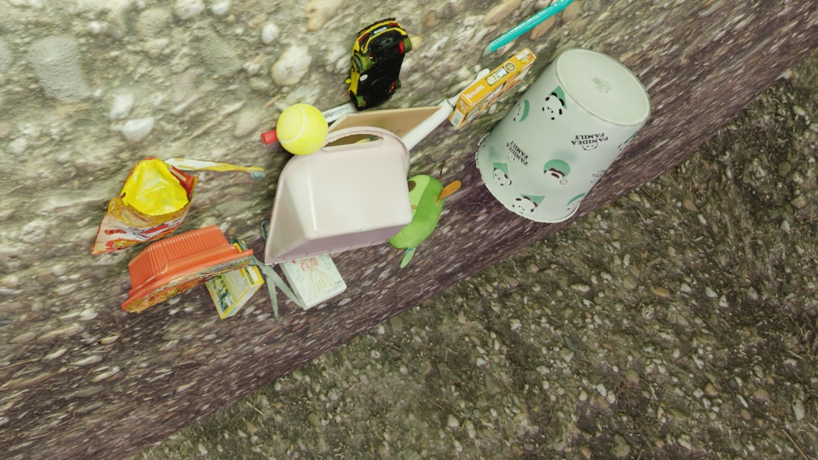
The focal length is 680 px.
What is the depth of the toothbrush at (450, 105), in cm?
110.3
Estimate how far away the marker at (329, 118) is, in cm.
91.1
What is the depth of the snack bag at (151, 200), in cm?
86.5
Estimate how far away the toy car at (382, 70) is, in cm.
83.9
